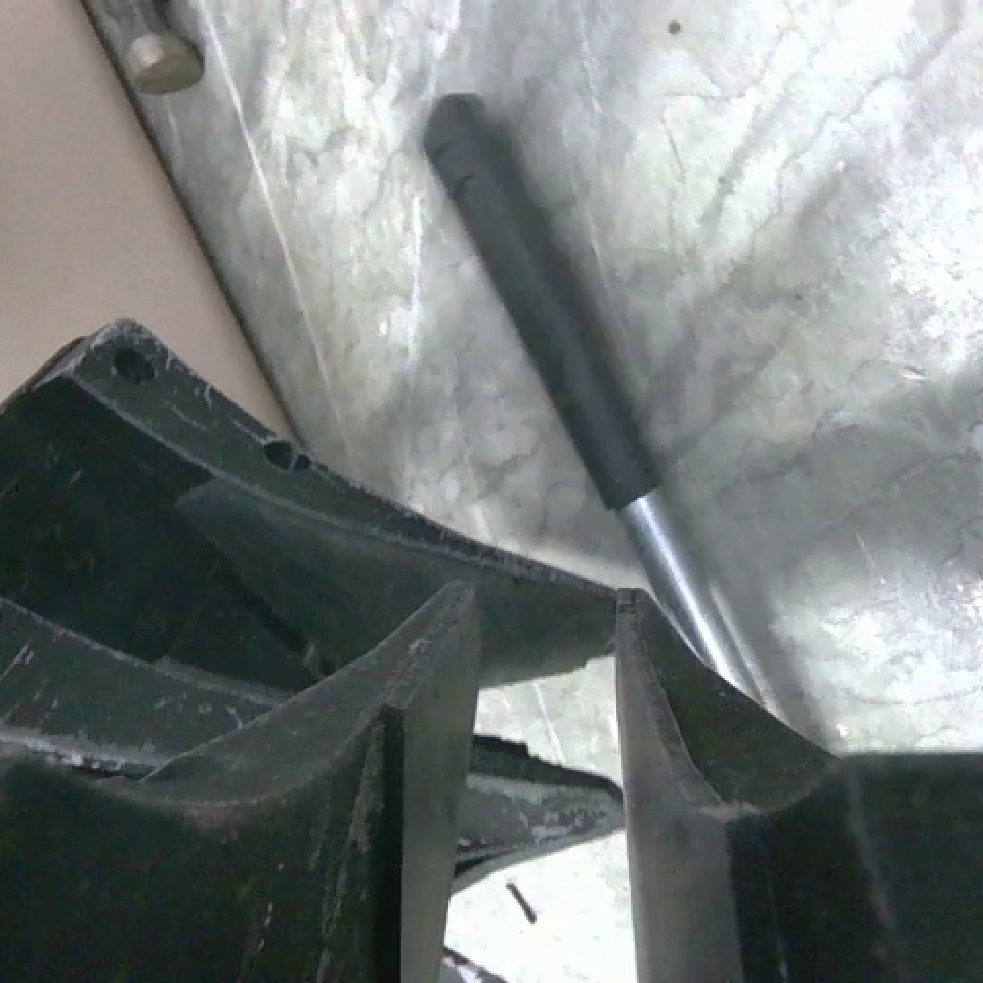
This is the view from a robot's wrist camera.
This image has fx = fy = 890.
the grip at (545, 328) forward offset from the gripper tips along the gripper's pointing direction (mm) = 52
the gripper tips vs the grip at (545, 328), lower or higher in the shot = lower
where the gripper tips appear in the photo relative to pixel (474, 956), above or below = above
